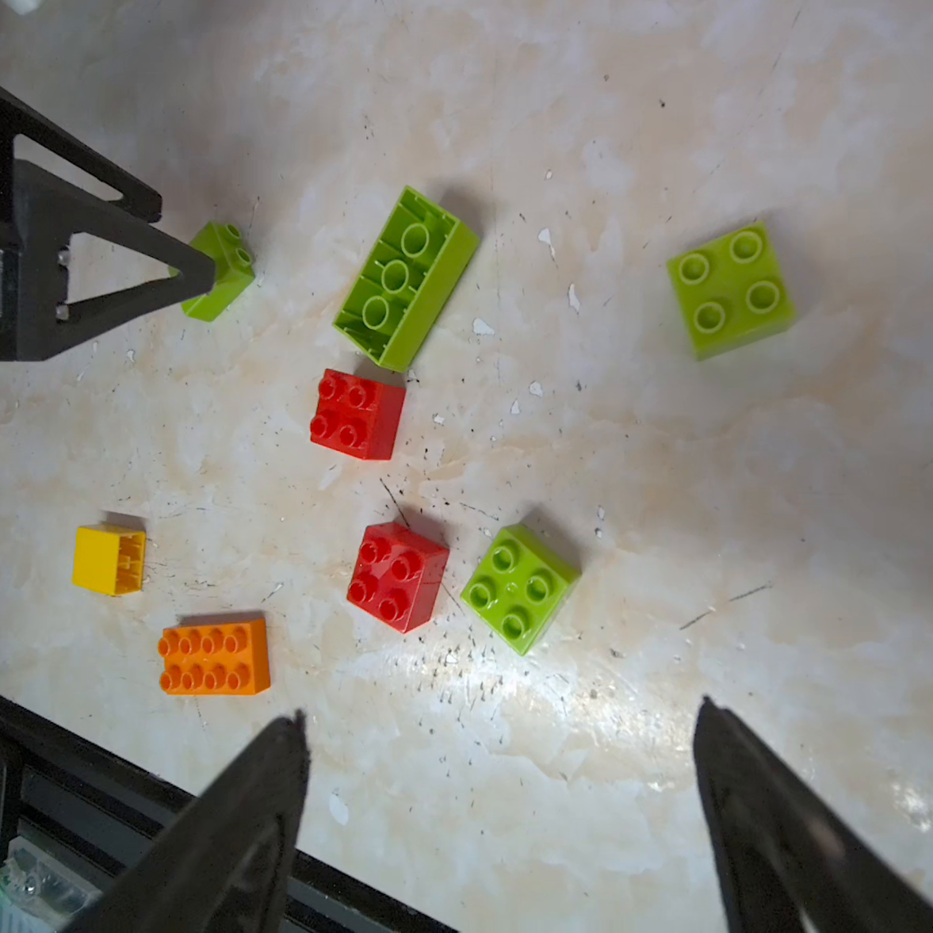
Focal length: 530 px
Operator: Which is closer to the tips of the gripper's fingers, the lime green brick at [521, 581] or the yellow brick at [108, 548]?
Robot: The lime green brick
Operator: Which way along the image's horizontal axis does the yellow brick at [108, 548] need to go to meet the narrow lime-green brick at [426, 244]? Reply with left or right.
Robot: Right
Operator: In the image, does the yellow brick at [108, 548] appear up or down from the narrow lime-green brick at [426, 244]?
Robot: Down
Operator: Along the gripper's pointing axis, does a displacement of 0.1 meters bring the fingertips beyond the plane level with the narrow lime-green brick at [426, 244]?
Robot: No
